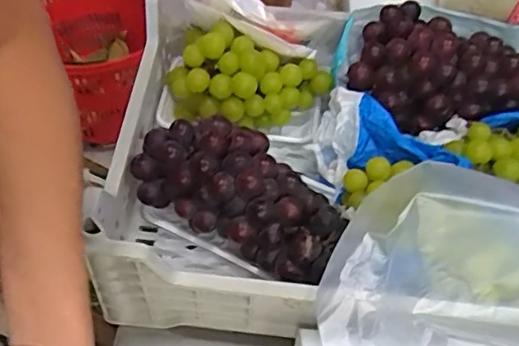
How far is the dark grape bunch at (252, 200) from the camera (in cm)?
56.1
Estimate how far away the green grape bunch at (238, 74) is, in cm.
65.4
